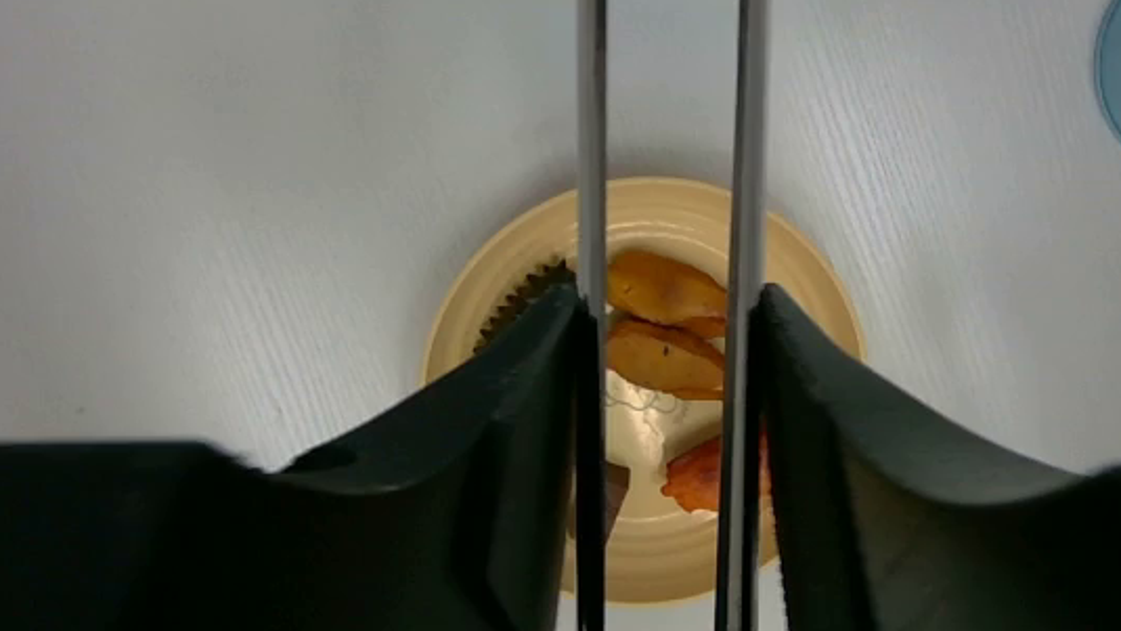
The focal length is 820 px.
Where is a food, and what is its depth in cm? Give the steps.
Pixel: (652, 355)
Endpoints: (657, 391), (675, 331)
Apparent size = √((675 − 657)² + (391 − 331)²) = 63 px
True size ≈ 2.9 cm
Distance from the camera = focal length × true size ÷ apparent size = 820 × 2.9 ÷ 63 = 37.7 cm
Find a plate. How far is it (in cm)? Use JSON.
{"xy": [661, 544], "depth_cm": 39.2}
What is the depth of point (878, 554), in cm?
6.1
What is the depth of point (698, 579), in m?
0.38
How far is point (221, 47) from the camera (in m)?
0.35
